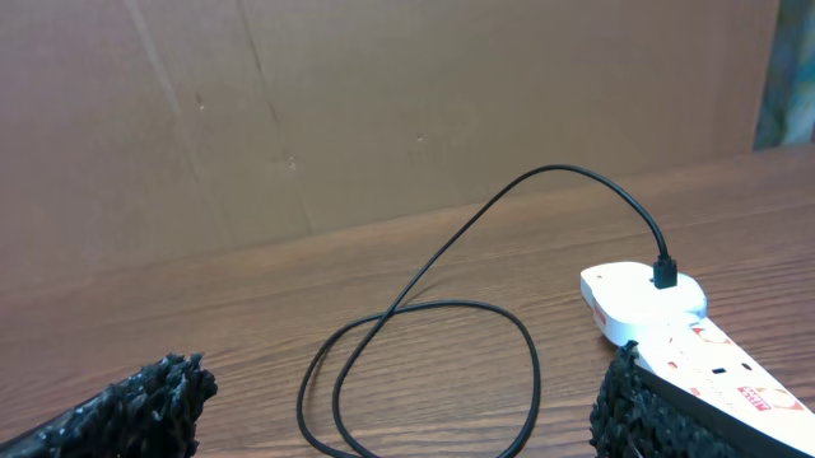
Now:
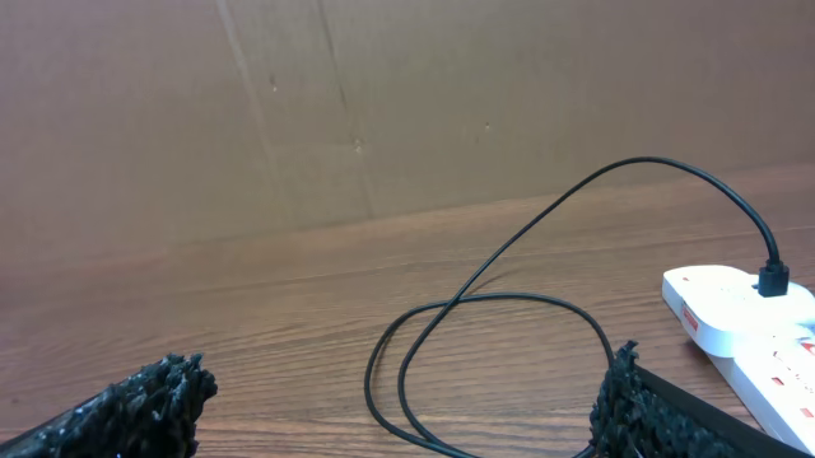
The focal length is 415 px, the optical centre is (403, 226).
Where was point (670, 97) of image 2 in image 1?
[584, 107]
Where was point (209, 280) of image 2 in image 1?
[138, 309]
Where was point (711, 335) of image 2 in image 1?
[617, 328]
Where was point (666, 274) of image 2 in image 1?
[583, 273]
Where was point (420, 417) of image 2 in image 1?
[354, 433]
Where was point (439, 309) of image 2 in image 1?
[375, 322]
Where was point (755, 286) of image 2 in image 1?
[651, 280]
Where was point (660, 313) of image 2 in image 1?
[578, 310]
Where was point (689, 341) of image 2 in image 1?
[602, 335]
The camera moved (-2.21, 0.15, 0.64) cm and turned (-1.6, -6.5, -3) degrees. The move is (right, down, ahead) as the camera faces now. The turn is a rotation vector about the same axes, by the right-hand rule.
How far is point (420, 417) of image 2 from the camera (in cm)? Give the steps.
Match in image 1: (354, 433)
Lens distortion: small
Without the rotation = (354, 433) rotated by (1.6, 6.5, 3) degrees = (391, 416)
Parallax in x = 391 - 420 = -29 px
Pixels from centre = 391 - 403 = -12 px
Depth = (focal length × move right - pixels from centre × move ahead) / parallax = (415 × (-2.21) - (-12) × 0.64) / (-29) = (-917.15 - (-7.68)) / (-29) = -909.47 / (-29) = 31.4 cm
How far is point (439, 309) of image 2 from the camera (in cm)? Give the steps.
Match in image 1: (375, 322)
Lens distortion: small
Without the rotation = (375, 322) rotated by (1.6, 6.5, 3) degrees = (417, 309)
Parallax in x = 417 - 439 = -22 px
Pixels from centre = 417 - 403 = 14 px
Depth = (focal length × move right - pixels from centre × move ahead) / parallax = (415 × (-2.21) - 14 × 0.64) / (-22) = (-917.15 - 8.96) / (-22) = -926.11 / (-22) = 42.1 cm
